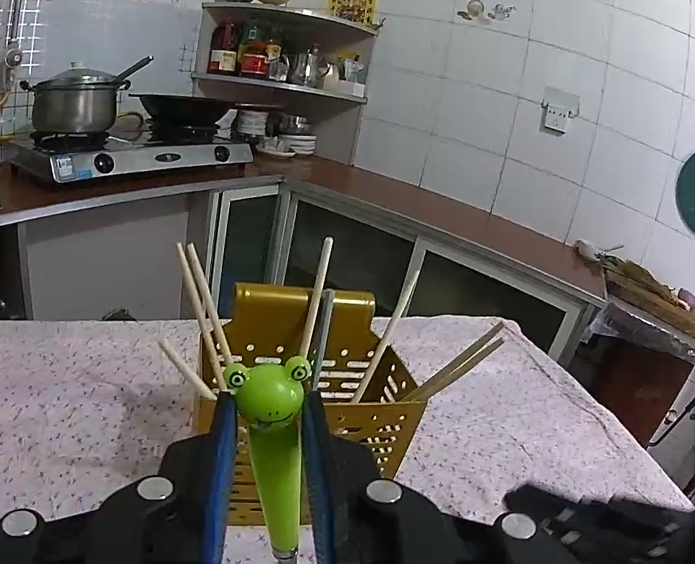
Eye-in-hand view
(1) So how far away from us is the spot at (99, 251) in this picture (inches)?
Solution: 40.4 in.
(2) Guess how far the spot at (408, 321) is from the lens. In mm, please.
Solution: 687 mm.
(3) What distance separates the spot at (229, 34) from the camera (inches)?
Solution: 63.4 in.
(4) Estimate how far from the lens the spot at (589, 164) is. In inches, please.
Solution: 58.7 in.
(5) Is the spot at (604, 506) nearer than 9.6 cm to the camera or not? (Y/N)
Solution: N.
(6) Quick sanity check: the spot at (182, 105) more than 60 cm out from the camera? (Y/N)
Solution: Y.
